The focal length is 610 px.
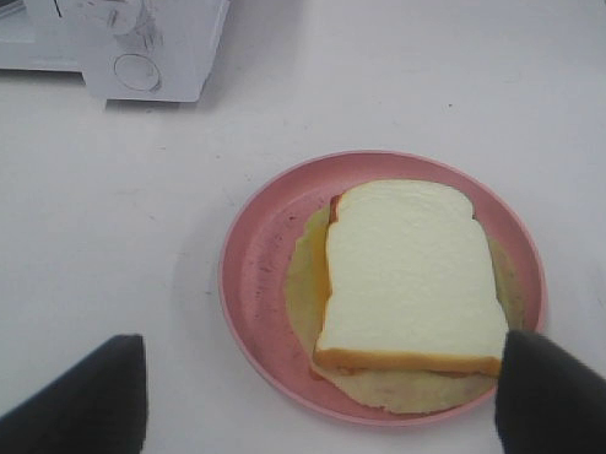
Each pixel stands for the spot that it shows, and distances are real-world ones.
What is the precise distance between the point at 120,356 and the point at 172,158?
1.349ft

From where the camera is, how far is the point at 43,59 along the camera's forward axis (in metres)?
0.501

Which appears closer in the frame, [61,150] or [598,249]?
[598,249]

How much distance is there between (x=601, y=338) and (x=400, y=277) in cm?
14.4

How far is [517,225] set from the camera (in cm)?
41.5

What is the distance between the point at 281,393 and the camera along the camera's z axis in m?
0.373

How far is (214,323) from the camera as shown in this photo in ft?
1.326

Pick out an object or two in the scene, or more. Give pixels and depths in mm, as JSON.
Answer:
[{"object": "sandwich", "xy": [409, 271], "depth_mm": 364}, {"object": "round pink plate", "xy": [255, 280], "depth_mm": 418}]

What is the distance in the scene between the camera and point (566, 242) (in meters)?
0.442

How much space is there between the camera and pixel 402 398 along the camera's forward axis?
358 mm

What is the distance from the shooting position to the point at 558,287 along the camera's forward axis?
0.417 m

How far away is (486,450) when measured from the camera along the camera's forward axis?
0.348 m

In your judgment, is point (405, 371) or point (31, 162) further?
point (31, 162)

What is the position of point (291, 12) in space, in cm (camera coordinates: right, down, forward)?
(-1.2, -22.3, 63.7)

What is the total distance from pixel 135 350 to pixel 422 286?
26.5 centimetres

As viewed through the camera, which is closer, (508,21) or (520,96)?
(520,96)

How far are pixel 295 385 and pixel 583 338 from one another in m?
0.188

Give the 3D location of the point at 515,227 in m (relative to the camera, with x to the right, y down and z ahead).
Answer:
(0.146, 0.000, 0.416)
